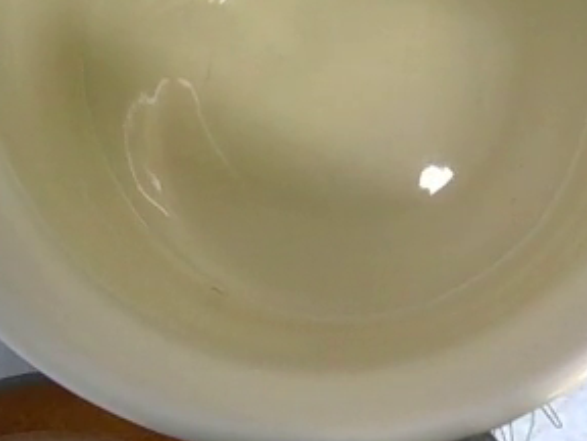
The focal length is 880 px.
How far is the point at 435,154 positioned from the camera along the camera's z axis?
11.3cm

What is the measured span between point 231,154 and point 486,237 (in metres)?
0.034

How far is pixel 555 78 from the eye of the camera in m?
0.107

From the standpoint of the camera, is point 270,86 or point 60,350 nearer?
point 60,350

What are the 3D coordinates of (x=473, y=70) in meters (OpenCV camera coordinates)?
(0.023, -0.019, 0.112)

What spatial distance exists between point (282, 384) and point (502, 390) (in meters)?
0.022

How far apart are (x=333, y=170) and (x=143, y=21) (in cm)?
3.0

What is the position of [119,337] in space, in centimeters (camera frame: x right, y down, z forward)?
(-1.7, 1.2, 8.7)

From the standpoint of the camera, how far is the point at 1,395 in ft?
0.582

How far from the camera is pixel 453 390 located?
0.086 metres

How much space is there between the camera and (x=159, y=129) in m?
0.114

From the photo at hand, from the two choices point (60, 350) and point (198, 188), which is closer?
point (60, 350)

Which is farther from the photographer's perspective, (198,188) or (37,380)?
(37,380)

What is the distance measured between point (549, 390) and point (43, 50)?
0.068 metres

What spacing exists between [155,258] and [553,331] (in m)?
0.049

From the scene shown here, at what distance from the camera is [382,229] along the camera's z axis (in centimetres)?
11.3

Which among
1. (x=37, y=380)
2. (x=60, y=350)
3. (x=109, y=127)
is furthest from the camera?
(x=37, y=380)

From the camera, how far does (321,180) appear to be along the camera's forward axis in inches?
4.51

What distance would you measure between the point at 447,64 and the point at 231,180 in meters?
0.032

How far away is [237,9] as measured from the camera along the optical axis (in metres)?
0.114

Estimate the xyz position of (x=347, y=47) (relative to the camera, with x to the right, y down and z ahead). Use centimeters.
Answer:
(0.7, -2.2, 11.4)

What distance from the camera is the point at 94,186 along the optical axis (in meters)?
0.108

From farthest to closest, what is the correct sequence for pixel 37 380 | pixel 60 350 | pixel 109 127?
pixel 37 380 > pixel 109 127 > pixel 60 350
